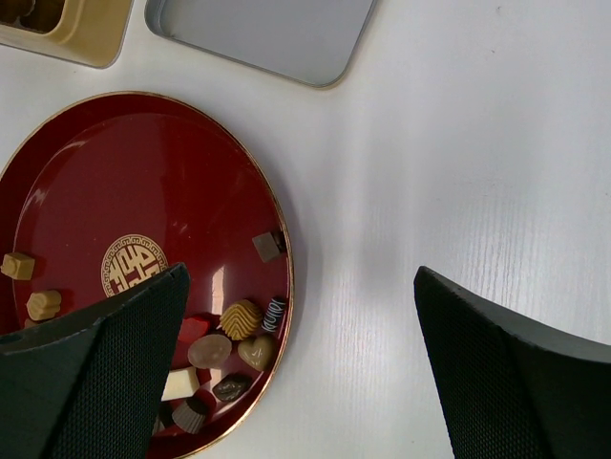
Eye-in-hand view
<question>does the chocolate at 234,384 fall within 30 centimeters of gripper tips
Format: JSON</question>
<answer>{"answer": true}</answer>
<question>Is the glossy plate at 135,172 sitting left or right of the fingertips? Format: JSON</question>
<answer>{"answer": "left"}</answer>
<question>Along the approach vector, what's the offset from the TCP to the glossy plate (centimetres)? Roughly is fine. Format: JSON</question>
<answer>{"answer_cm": 16}</answer>
